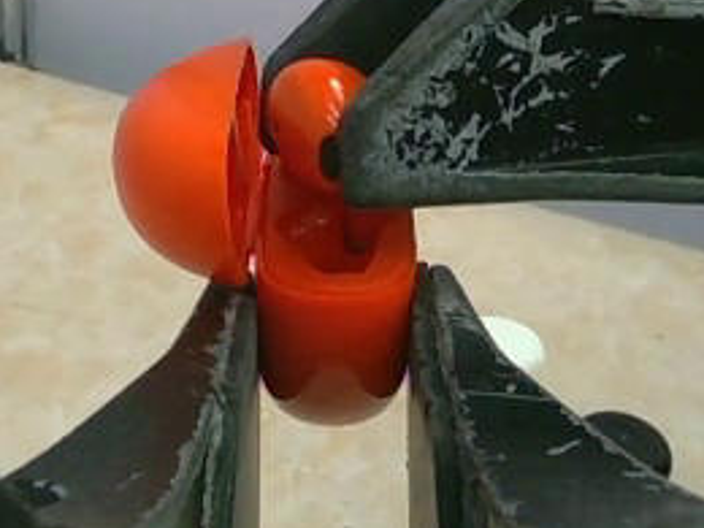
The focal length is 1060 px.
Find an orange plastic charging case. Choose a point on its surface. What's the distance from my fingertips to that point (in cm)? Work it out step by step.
Where the fingertips would meet: at (342, 292), depth: about 14.9 cm
Orange plastic charging case: at (234, 209), depth: about 12.5 cm
Forward = object depth - fingertip depth = 12.5 - 14.9 = -2.4 cm
Right of the fingertips: about -1.3 cm
Down from the fingertips: about -1.3 cm
Distance = sqrt(forward^2 + right^2 + down^2) = sqrt((-2.4)^2 + (-1.3)^2 + (-1.3)^2) = 3.0 cm
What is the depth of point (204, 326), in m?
0.126
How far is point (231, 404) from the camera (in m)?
0.109
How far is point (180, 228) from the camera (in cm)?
12.6
